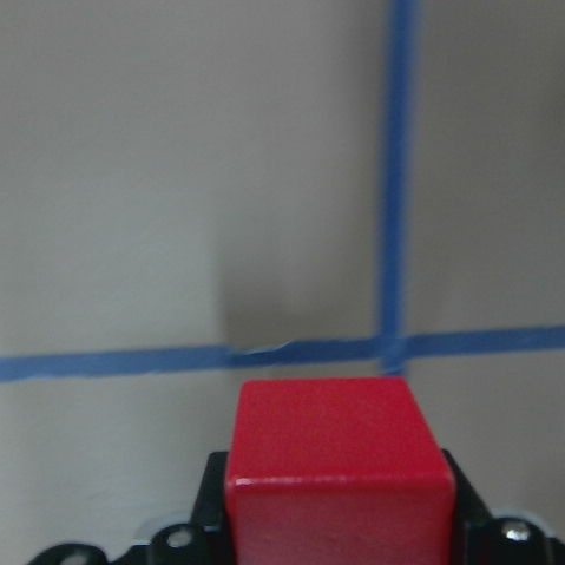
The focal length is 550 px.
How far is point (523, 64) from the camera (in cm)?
20.2
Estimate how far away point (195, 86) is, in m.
0.198
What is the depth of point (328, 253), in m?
0.212
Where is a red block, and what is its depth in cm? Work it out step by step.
Position in the image: (341, 475)
Edge pixels: (228, 471), (449, 471)
Span in the image = 449 - 228 = 221 px
Actual span ~ 5.0 cm
Distance = focal length * actual span / span in the image = 550 * 5.0 / 221 = 12.4 cm
